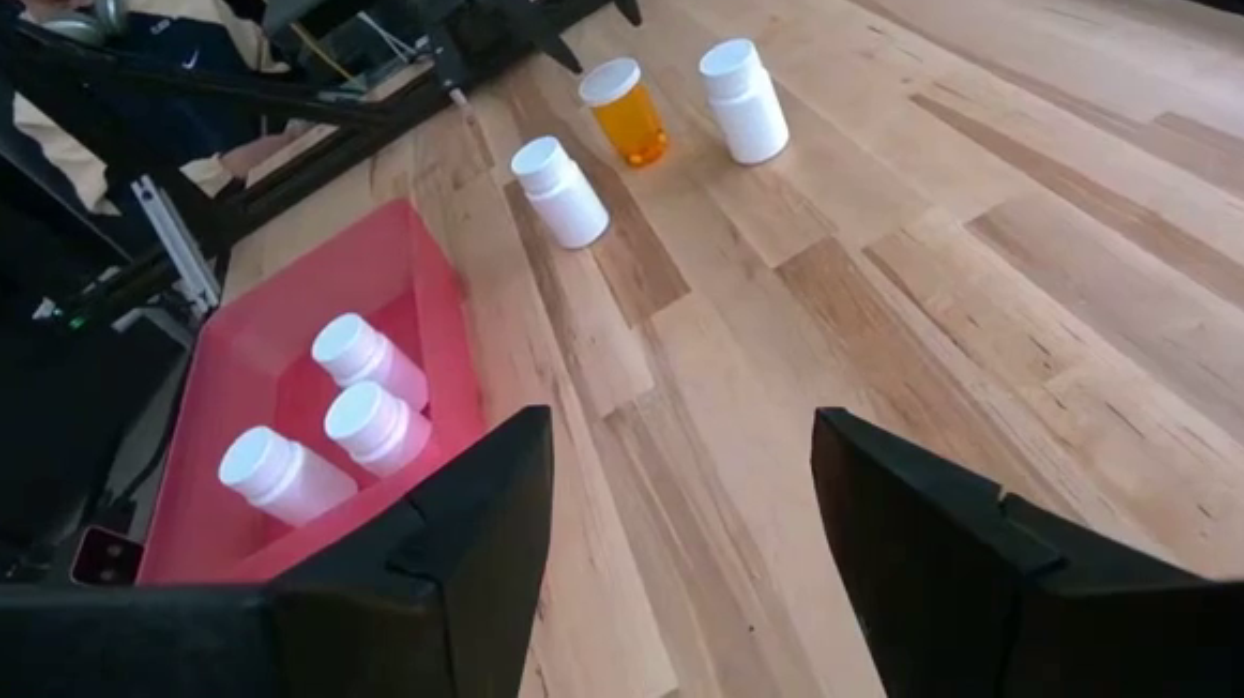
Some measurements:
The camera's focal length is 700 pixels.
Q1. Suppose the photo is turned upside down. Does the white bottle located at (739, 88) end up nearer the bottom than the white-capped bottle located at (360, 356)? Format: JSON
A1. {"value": "yes"}

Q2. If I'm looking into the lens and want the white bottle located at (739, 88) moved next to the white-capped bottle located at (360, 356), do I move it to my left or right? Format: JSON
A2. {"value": "right"}

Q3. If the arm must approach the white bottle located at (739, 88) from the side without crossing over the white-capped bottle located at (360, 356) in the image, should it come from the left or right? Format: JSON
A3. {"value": "right"}

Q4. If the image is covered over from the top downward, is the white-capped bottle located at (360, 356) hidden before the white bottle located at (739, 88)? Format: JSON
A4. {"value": "no"}

